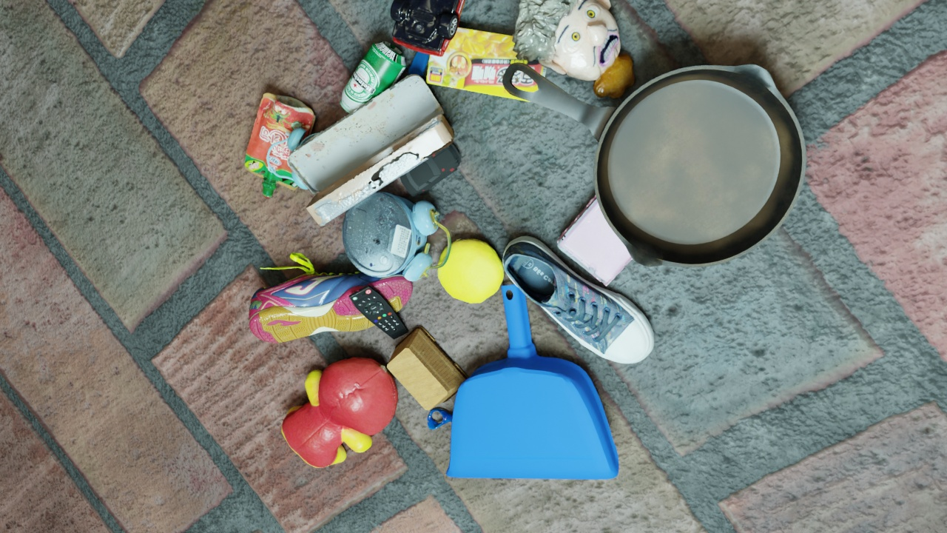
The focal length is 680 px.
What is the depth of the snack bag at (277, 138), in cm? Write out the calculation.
Opposite edges: (292, 97), (265, 196)
Real size across the line of sight ~ 15.1 cm
Size in the image = sqrt((292 - 265)**2 + (196 - 97)**2) = 103 px
Depth = focal length * real size / size in the image = 680 * 15.1 / 103 = 99.7 cm
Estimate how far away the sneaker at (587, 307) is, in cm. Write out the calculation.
Opposite edges: (503, 254), (650, 352)
Real size across the line of sight ~ 23.1 cm
Size in the image = sqrt((650 - 503)**2 + (352 - 254)**2) = 177 px
Depth = focal length * real size / size in the image = 680 * 23.1 / 177 = 88.7 cm
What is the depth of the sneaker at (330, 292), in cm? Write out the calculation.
Opposite edges: (249, 309), (412, 284)
Real size across the line of sight ~ 24.2 cm
Size in the image = sqrt((412 - 249)**2 + (309 - 284)**2) = 165 px
Depth = focal length * real size / size in the image = 680 * 24.2 / 165 = 99.7 cm
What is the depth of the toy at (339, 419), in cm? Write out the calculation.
Opposite edges: (286, 415), (394, 415)
Real size across the line of sight ~ 16.5 cm
Size in the image = 394 - 286 = 108 px
Depth = focal length * real size / size in the image = 680 * 16.5 / 108 = 103.9 cm
